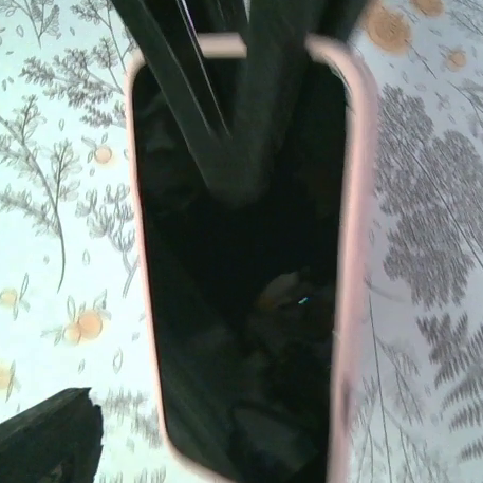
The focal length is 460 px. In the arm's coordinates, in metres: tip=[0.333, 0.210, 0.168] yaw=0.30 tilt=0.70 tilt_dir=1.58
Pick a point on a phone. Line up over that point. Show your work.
Phone: at (242, 310)
Spot straight below the gripper: (286, 394)
Offset right in the image: about -0.014 m
Offset up in the image: about 0.024 m
Image right, in the arm's axes = (cos(yaw), sin(yaw)) = (cos(0.30), sin(0.30)) = (0.955, 0.296)
Image up, in the arm's axes = (-sin(yaw), cos(yaw)) = (-0.296, 0.955)
Move = offset right * image right + offset up * image up = -0.014 * (0.955, 0.296) + 0.024 * (-0.296, 0.955) = (-0.020, 0.019) m
Target = tip + move = (0.333, 0.210) + (-0.020, 0.019) = (0.313, 0.229) m
Length of the move = sqrt((-0.020)^2 + 0.019^2) = 0.028 m
Lined up before moving (within 0.02 m)? 0.028 >= 0.02, so no
